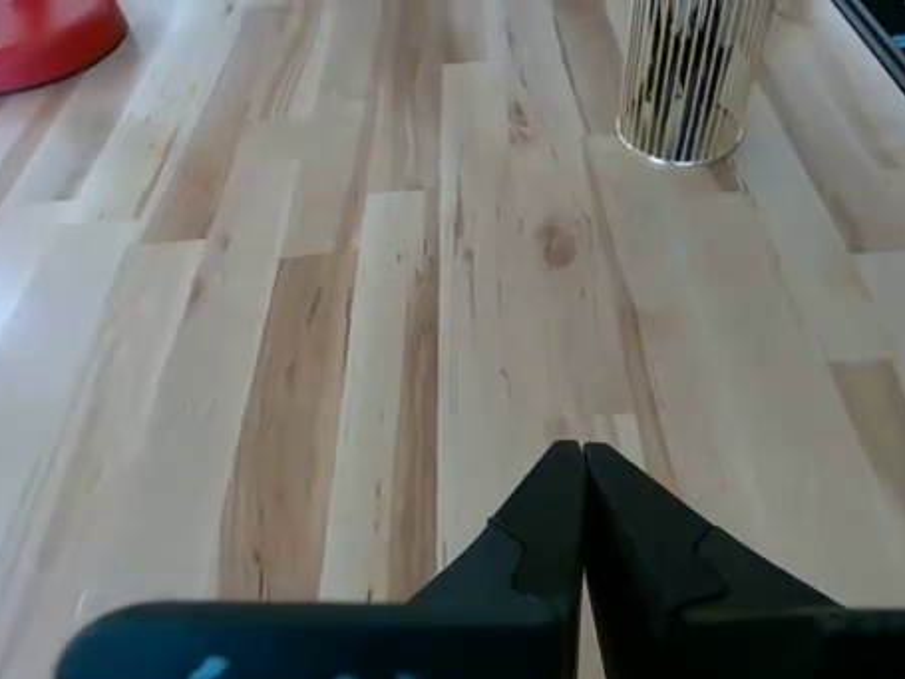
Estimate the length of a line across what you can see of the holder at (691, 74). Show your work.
Real span ≈ 7.5 cm
Opposite edges: (622, 69), (751, 86)
Span in the image = √((751 − 622)² + (86 − 69)²) = 130 px
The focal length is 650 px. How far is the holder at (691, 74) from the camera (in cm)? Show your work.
Depth = focal length × real span / span in the image = 650 × 7.5 / 130 = 37.5 cm
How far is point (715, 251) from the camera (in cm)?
34.8
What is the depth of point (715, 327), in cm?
31.7
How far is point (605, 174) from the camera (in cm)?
39.1
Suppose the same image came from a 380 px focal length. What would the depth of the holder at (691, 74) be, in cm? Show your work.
Depth = focal length × real span / span in the image = 380 × 7.5 / 130 = 21.9 cm
